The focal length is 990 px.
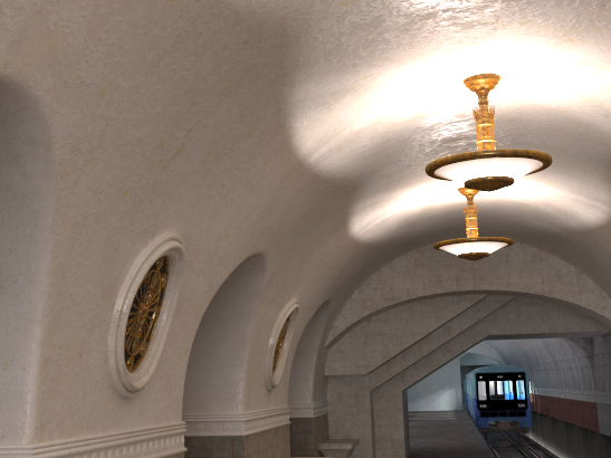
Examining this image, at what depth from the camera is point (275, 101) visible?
278 inches

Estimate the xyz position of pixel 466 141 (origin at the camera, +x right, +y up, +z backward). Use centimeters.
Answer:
(168, 92, -1059)

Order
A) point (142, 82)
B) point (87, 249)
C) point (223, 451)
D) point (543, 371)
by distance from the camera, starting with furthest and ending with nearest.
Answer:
1. point (543, 371)
2. point (223, 451)
3. point (87, 249)
4. point (142, 82)

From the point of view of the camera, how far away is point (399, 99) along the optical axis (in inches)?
337

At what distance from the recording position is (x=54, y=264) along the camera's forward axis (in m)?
5.41

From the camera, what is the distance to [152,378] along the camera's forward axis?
7703 mm

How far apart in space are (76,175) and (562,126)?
590 cm

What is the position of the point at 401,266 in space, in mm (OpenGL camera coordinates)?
(1694, -665, -17861)

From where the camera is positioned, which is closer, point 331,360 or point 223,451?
point 223,451

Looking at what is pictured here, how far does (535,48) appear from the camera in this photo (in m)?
7.70

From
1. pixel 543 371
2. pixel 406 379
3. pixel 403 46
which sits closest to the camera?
pixel 403 46

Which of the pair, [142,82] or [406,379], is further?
[406,379]

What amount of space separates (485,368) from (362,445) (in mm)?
22128

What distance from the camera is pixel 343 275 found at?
1550cm

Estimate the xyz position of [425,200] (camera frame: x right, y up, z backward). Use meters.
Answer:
(1.60, 0.38, -13.54)

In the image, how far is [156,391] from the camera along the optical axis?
784 centimetres

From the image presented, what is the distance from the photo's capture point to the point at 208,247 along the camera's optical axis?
27.0ft

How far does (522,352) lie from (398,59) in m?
33.8

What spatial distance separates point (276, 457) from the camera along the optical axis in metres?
13.3

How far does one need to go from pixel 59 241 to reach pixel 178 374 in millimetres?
3281

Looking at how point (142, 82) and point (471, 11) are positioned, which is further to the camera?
point (471, 11)

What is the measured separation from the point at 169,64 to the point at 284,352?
8.49 metres

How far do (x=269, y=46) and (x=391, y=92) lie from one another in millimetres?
2309
